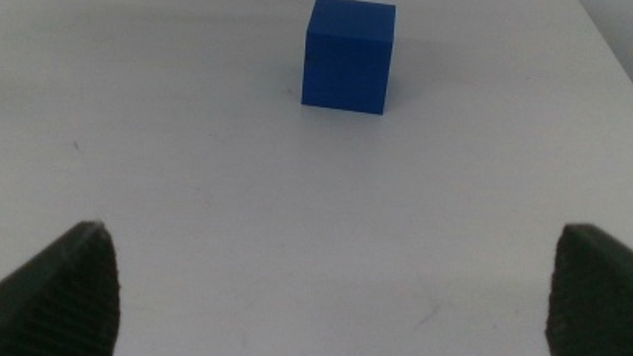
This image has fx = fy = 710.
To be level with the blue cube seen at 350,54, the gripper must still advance 29.9 centimetres.
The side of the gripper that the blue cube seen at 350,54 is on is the right.
